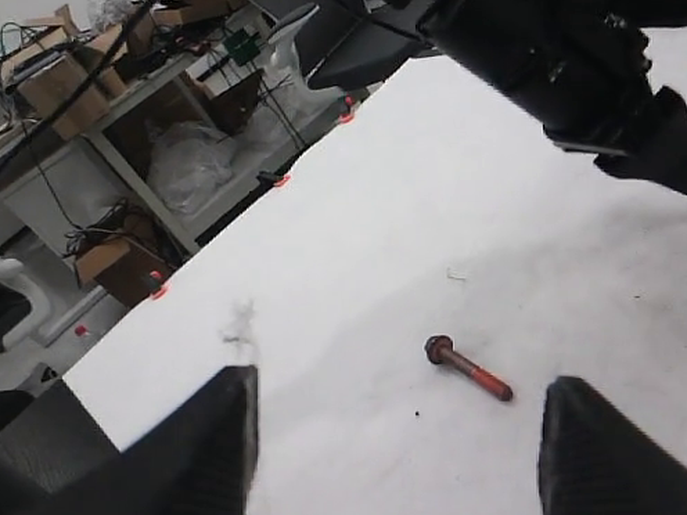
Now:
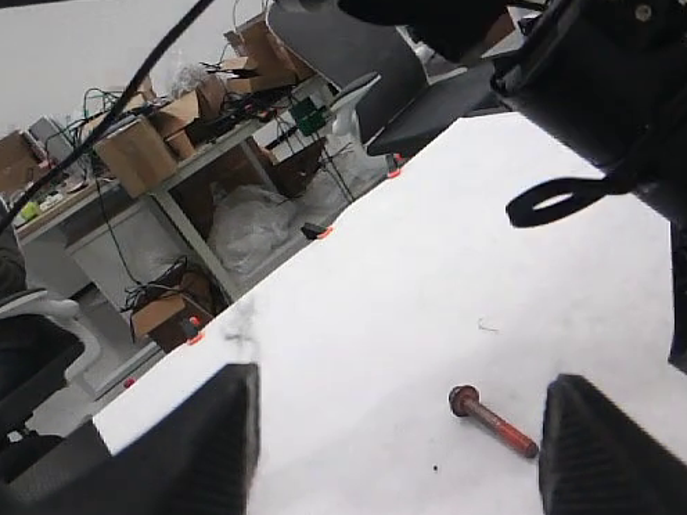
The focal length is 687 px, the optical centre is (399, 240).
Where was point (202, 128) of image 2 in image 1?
[133, 63]
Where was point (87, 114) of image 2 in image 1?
[5, 50]
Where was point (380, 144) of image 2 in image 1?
[321, 77]
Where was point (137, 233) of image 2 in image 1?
[71, 175]
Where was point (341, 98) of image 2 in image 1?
[279, 31]
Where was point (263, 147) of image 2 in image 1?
[196, 79]
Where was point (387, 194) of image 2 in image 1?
[341, 140]
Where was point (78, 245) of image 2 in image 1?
[9, 191]
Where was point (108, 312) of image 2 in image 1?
[48, 257]
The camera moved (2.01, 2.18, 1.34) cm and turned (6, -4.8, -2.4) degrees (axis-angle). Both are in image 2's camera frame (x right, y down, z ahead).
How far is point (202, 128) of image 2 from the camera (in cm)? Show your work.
In image 1: (133, 63)
Lens distortion: small
With the camera's turn undone = (133, 63) rotated by (-6, 4.8, 2.4) degrees = (208, 133)
Disparity in x = 208 - 202 = 6 px, too small to triangulate
Depth ~ 292.2 cm
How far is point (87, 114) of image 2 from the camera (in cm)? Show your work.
In image 1: (5, 50)
Lens distortion: small
With the camera's turn undone = (5, 50) rotated by (-6, 4.8, 2.4) degrees = (92, 118)
Disparity in x = 92 - 87 = 5 px, too small to triangulate
Depth ~ 344.5 cm
